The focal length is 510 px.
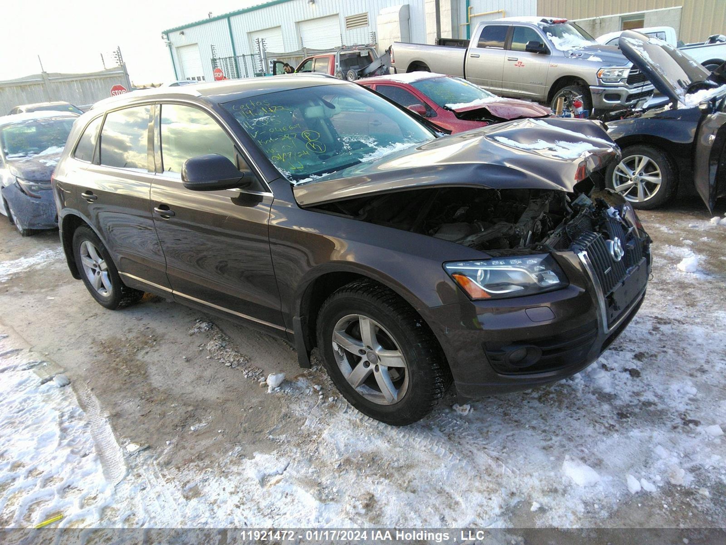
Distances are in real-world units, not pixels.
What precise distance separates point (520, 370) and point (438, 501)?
0.70 metres

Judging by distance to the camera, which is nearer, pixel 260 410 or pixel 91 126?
pixel 260 410

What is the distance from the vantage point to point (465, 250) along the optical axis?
7.38 feet

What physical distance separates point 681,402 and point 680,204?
425 cm

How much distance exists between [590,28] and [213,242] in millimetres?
20797

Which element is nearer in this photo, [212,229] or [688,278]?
[212,229]

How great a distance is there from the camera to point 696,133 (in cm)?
511

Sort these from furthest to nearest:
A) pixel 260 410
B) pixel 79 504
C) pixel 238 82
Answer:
pixel 238 82 → pixel 260 410 → pixel 79 504

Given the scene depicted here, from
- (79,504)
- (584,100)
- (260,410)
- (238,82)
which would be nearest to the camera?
(79,504)

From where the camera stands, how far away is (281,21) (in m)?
32.1

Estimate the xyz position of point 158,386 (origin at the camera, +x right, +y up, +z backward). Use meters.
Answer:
(-1.37, -0.76, -3.39)

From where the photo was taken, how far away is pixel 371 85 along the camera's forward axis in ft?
25.6

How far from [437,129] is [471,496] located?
9.23ft

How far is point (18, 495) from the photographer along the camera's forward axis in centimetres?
253

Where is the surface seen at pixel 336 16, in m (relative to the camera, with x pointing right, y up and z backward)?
(-1.47, 14.32, -28.39)

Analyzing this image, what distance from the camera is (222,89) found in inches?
133

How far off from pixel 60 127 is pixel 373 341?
7673mm

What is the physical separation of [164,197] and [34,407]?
5.14 feet

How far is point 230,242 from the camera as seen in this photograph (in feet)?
9.96

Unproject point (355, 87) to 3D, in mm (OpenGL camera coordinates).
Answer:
(-60, 1409, -3869)

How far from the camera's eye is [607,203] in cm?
301

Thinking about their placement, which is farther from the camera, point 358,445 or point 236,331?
point 236,331

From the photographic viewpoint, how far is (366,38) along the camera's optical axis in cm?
2730
